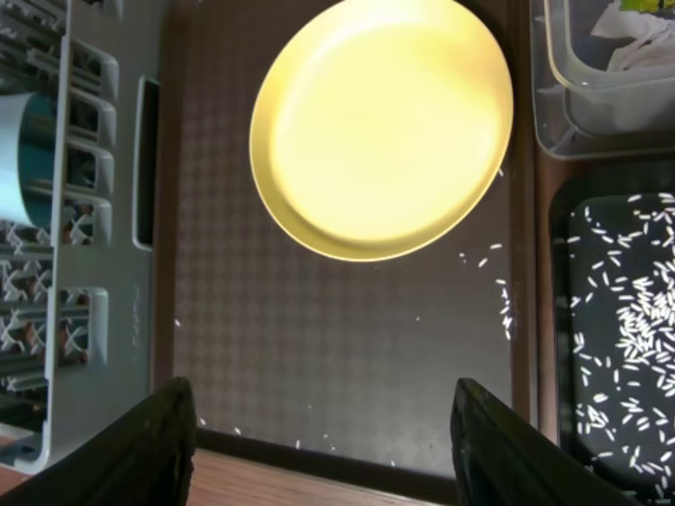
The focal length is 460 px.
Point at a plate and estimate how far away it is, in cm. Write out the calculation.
Location: (383, 121)
Endpoints: (251, 130), (509, 130)
Span in pixels = 509 − 251 = 258 px
Real span ≈ 18.5 cm
Depth = focal length × real span / span in pixels = 460 × 18.5 / 258 = 33.0 cm
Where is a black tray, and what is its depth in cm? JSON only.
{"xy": [598, 191], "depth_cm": 26.1}
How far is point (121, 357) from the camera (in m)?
0.37
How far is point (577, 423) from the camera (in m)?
0.26
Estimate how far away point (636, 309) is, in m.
0.25
